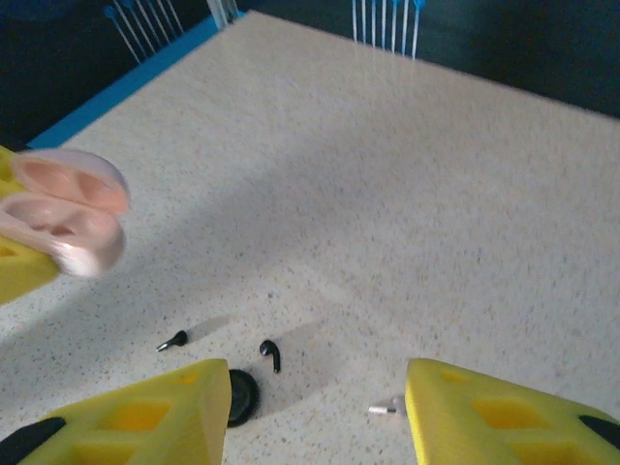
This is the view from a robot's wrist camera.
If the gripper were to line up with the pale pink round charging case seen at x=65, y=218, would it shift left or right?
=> Left, no doubt.
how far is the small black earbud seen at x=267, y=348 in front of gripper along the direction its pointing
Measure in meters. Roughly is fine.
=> About 0.20 meters along the axis.
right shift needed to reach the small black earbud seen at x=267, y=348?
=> nope
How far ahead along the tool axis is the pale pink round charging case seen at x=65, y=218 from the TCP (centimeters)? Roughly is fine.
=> Close to 7 centimeters.
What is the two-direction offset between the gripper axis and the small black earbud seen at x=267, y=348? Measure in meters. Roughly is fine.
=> It's 0.04 meters to the left and 0.18 meters down in the gripper's frame.
